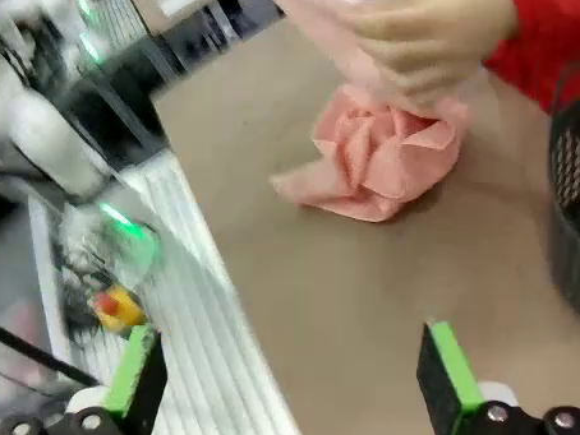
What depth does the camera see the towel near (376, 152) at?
I'd say 68.8 centimetres.

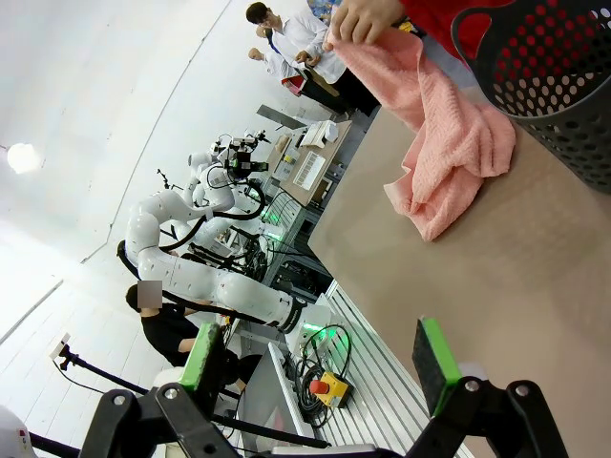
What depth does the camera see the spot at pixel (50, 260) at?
I'd say 317.1 centimetres.

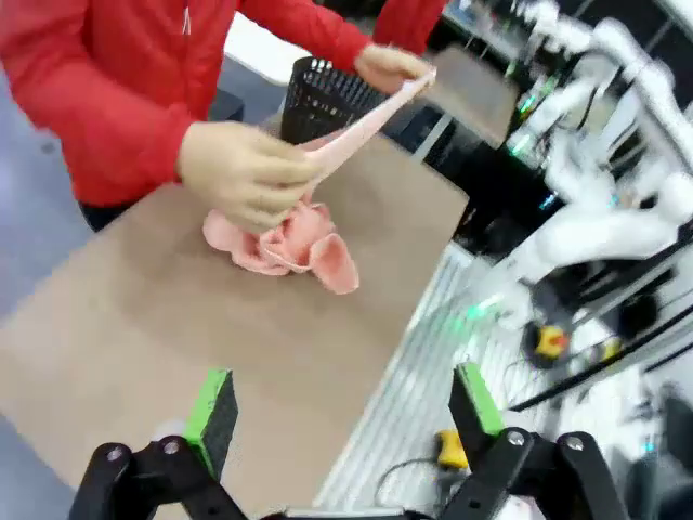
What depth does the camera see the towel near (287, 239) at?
I'd say 72.8 centimetres.

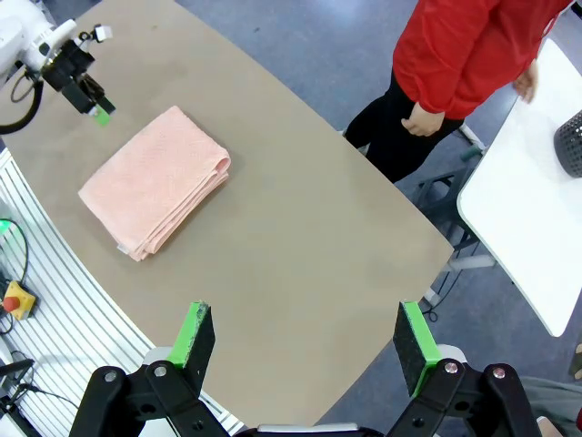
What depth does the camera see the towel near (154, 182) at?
I'd say 59.6 centimetres.

